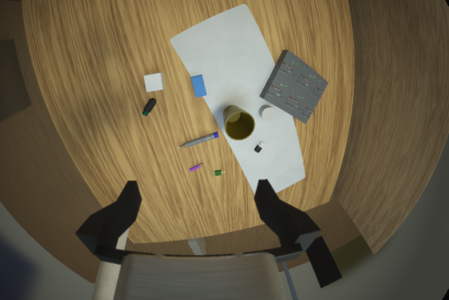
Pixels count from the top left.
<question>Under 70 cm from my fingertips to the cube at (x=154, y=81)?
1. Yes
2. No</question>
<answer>1. Yes</answer>
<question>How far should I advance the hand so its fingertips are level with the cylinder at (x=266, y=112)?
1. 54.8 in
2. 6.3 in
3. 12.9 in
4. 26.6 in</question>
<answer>3. 12.9 in</answer>
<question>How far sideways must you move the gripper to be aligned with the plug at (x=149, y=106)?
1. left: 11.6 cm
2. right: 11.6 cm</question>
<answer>1. left: 11.6 cm</answer>
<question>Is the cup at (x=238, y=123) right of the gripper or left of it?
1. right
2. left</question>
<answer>1. right</answer>
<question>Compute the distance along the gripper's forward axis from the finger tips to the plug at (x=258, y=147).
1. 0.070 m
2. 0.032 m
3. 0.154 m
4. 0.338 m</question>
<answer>4. 0.338 m</answer>
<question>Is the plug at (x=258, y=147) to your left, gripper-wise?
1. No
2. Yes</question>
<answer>1. No</answer>
